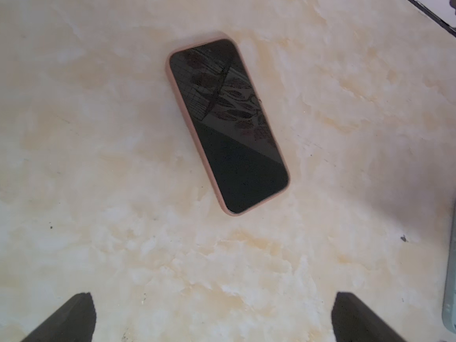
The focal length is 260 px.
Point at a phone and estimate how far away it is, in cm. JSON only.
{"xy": [228, 127], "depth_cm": 24.4}
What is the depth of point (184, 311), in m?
0.22
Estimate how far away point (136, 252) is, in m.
0.21
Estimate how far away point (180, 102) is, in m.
0.24
